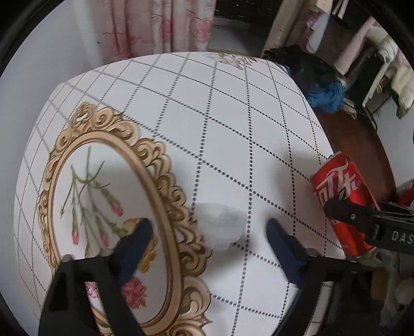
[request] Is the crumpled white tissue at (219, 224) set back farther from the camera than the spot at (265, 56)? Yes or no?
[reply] no
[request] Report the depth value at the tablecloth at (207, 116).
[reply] I'd estimate 7.7 in.
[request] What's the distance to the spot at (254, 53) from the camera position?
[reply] Approximately 44.4 in.
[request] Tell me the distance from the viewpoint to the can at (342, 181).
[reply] About 4.5 in.
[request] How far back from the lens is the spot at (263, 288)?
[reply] The camera is 5.1 in from the spot at (263, 288).
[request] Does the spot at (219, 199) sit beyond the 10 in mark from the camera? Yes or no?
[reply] no
